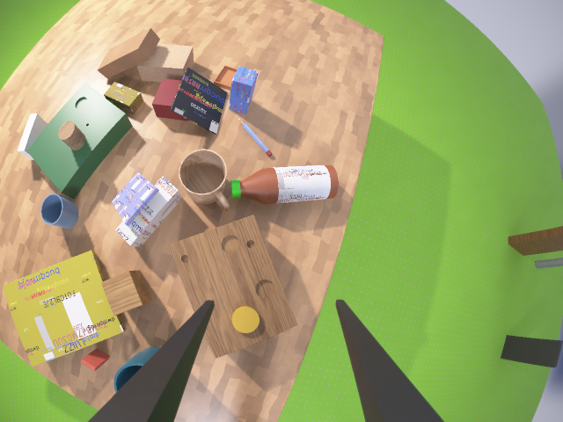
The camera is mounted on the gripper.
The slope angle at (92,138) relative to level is 0°.
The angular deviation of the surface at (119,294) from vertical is 90°.
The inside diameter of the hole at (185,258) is 11mm.
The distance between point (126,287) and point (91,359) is 153mm.
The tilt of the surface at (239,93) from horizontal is 90°.
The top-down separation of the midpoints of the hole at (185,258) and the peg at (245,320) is 118mm.
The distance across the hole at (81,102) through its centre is 28mm.
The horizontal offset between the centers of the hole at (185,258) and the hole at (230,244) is 68mm.
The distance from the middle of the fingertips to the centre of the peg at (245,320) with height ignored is 54mm.
